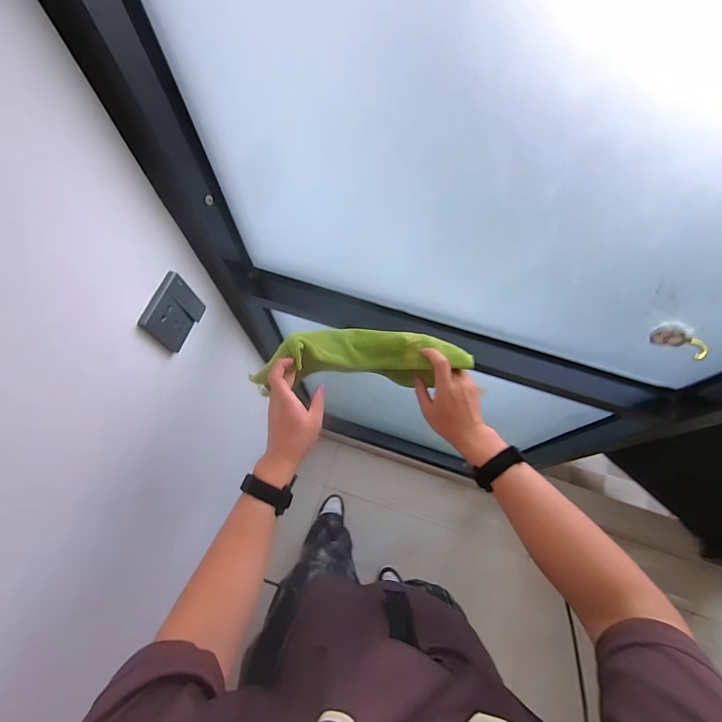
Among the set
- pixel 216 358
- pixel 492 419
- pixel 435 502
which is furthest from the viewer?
pixel 435 502

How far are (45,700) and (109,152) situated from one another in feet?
2.150

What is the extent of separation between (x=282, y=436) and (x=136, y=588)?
0.348 meters

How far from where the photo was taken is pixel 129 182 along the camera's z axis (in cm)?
46.8

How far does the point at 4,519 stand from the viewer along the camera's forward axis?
0.376m

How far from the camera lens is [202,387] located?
64.9 cm

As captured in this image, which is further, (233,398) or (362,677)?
(233,398)

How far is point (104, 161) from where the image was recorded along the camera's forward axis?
0.431m

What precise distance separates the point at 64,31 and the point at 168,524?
0.616m

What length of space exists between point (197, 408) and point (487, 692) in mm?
564

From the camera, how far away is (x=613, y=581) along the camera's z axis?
34.4 centimetres

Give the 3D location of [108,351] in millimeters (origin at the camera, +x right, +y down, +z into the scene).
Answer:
(-345, -14, 489)

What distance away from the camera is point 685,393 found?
50.8cm

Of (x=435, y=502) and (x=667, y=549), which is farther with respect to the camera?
(x=667, y=549)

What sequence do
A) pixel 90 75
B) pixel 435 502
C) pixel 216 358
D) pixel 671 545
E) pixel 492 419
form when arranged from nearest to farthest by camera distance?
pixel 90 75, pixel 216 358, pixel 492 419, pixel 435 502, pixel 671 545

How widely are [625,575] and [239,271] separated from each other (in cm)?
61.1

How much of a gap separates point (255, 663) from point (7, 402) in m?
0.411

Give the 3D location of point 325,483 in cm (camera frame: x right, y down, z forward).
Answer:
(-13.5, 47.4, 137.6)

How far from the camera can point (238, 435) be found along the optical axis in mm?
708

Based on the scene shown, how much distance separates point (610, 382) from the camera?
1.919 ft

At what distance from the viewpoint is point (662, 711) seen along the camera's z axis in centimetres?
25.0

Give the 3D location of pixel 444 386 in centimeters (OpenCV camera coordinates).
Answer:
(10.9, 3.3, 46.7)

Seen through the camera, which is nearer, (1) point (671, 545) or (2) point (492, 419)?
(2) point (492, 419)
